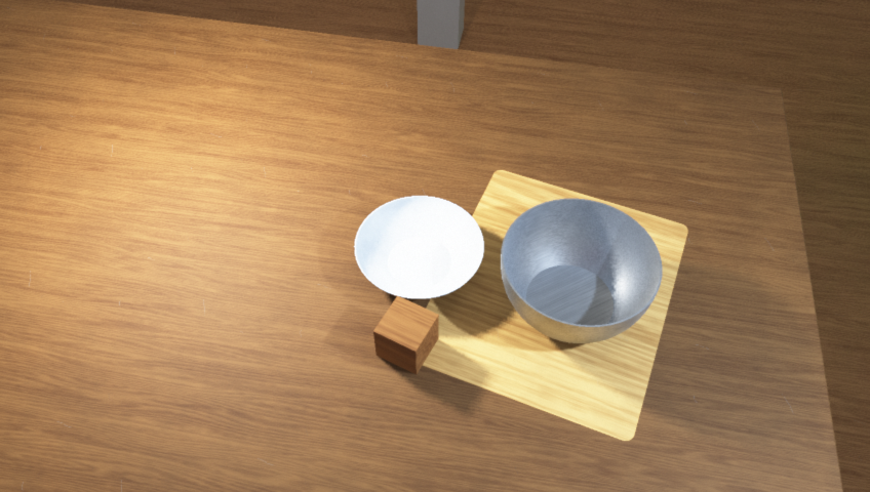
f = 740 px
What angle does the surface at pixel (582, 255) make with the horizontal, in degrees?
50 deg
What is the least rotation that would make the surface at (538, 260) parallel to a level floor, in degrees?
50 deg
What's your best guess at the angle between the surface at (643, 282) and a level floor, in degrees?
69 deg
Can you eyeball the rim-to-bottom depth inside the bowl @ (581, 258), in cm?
8.4 centimeters
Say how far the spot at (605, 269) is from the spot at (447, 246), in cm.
19.5 centimeters
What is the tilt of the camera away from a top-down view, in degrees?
38 deg
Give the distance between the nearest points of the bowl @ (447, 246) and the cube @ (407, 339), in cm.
0.7 centimeters
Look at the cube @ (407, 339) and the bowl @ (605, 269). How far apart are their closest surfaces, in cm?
7.9 centimeters
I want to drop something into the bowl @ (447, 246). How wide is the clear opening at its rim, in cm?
15.2 centimeters
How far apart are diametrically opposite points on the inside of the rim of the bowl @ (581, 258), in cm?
17.2 centimeters
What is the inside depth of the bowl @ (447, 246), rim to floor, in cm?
3.4 centimeters
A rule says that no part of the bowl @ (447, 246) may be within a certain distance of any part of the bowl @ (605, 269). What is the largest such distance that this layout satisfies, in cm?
2.8 centimeters
